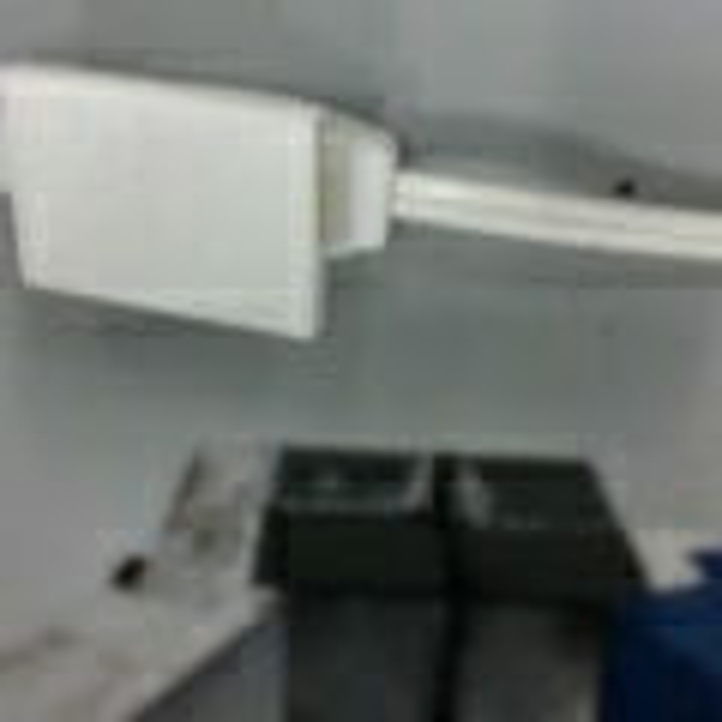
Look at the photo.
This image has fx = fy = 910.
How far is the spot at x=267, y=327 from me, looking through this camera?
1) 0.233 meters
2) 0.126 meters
2
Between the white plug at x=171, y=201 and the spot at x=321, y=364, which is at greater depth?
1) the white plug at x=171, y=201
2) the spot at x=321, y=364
2
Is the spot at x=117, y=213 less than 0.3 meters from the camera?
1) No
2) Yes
2
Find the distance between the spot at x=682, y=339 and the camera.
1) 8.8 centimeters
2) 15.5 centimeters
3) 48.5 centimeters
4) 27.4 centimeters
2
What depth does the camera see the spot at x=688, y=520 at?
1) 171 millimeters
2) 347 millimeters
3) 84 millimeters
1
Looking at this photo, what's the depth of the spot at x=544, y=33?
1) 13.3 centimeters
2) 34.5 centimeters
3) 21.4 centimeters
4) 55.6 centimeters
1
